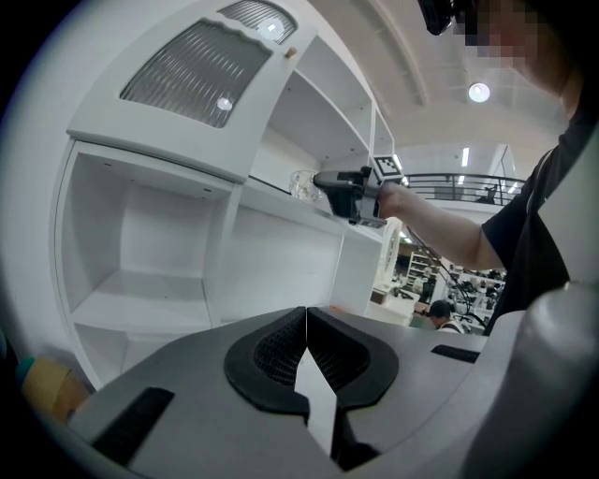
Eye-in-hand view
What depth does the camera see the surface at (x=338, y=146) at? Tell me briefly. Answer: About 0.480 m.
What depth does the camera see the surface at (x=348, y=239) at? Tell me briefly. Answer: About 0.801 m.
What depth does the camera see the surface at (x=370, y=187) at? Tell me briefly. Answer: About 0.253 m.
